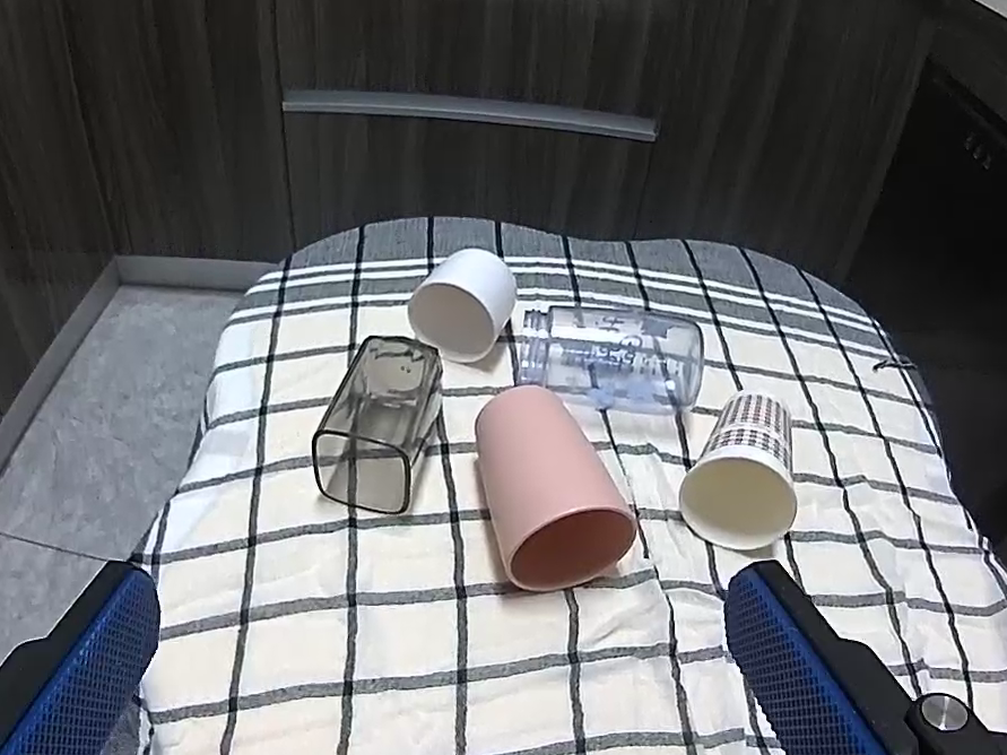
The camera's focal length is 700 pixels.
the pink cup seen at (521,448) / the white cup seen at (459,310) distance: 139 mm.
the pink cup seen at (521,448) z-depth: 379 mm.
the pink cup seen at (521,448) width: 67 mm.
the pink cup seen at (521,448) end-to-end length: 119 mm.
